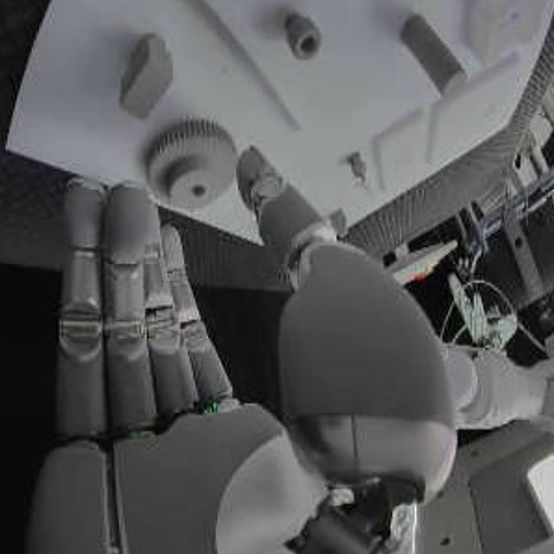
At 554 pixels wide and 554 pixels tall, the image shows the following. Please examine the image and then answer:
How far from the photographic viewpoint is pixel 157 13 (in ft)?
0.227

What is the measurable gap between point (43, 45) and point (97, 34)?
0.024 m

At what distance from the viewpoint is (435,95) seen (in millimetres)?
164

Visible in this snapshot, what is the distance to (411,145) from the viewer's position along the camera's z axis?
220 mm

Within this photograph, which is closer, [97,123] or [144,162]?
[97,123]

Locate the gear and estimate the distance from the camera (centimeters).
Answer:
(188,162), 13.2 centimeters

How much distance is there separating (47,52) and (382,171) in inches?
11.03

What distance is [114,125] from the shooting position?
103 millimetres

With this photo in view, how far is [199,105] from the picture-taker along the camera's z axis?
0.117 m

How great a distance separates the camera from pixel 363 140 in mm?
197

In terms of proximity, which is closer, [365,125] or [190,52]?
[190,52]

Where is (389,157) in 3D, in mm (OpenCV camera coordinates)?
(112, -92, 223)

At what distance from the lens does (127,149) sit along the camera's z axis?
0.393 feet

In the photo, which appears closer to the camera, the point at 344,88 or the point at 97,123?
the point at 97,123

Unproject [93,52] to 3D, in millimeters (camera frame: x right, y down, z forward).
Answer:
(-74, -75, 68)

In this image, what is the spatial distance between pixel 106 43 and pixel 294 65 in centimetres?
8.6

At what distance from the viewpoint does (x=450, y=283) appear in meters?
2.167

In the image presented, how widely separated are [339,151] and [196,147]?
0.411 ft
